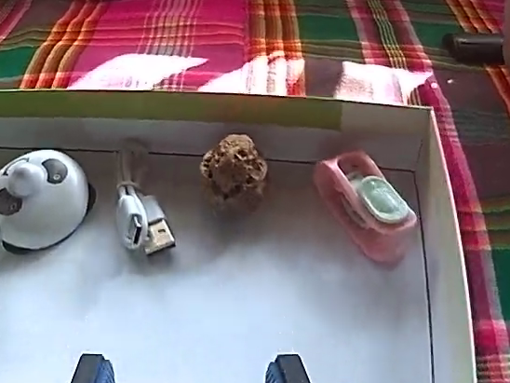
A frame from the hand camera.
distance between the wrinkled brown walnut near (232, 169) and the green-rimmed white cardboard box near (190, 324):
6 centimetres
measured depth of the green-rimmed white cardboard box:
20 centimetres
